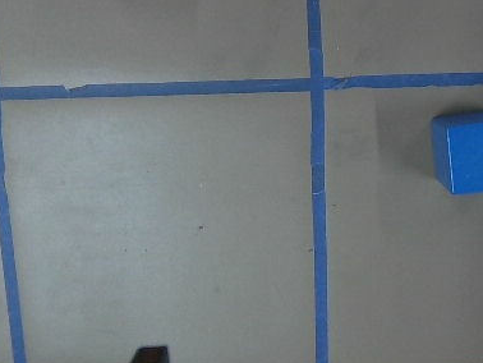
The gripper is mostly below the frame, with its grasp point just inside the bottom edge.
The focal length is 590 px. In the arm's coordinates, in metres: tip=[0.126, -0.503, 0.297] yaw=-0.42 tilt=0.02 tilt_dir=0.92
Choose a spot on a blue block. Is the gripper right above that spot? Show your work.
Blue block: pixel (477, 160)
Spot straight below the gripper: (317, 182)
Error right in the picture ~ 0.108 m
Error up in the picture ~ 0.021 m
Picture right, in the arm's axes = (cos(yaw), sin(yaw)) = (cos(-0.42), sin(-0.42)) = (0.913, -0.408)
Picture up, in the arm's axes = (-sin(yaw), cos(yaw)) = (0.408, 0.913)
Move = error right * picture right + error up * picture up = 0.108 * (0.913, -0.408) + 0.021 * (0.408, 0.913) = (0.107, -0.025) m
New position = tip + move = (0.126, -0.503) + (0.107, -0.025) = (0.233, -0.528) m
Distance to move = sqrt(0.107**2 + (-0.025)**2) = 0.110 m
Lined up (within 0.02 m)? 0.110 >= 0.02, so no
